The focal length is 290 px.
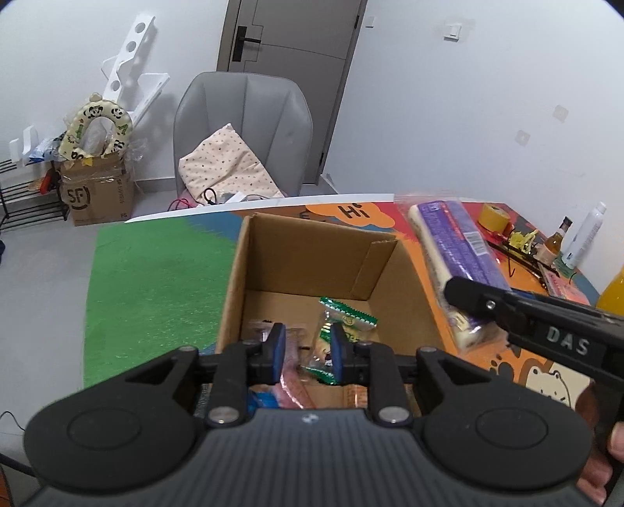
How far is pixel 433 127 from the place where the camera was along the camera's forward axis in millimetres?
1206

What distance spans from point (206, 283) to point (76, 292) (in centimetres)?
119.0

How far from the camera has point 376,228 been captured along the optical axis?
49.9 cm

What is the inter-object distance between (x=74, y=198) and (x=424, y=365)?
1.777 m

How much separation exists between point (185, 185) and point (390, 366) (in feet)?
2.984

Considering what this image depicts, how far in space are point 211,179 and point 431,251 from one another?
2.657ft

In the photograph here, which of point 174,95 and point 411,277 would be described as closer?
point 411,277

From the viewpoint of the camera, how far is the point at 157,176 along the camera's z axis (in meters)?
1.674

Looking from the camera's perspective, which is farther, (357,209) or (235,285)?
(357,209)

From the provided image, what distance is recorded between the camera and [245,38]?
4.393 ft

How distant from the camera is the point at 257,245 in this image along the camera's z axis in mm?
283

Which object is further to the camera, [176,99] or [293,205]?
[176,99]

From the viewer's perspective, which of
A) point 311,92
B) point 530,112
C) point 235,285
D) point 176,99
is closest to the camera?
point 235,285

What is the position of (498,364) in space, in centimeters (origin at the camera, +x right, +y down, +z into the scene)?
(24.9, 14.6, 30.8)

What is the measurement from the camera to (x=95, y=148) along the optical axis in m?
1.121

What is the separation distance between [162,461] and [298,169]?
97.9 cm

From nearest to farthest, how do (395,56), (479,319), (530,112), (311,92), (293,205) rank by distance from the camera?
(479,319), (293,205), (530,112), (395,56), (311,92)

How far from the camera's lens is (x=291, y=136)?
36.73 inches

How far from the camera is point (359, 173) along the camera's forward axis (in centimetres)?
179.2

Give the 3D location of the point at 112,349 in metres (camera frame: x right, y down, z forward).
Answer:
(-0.195, 0.092, 0.225)

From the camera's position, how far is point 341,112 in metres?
1.873

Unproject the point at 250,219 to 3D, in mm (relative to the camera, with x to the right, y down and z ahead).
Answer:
(-57, -31, 265)

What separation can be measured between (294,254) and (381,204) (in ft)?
1.141
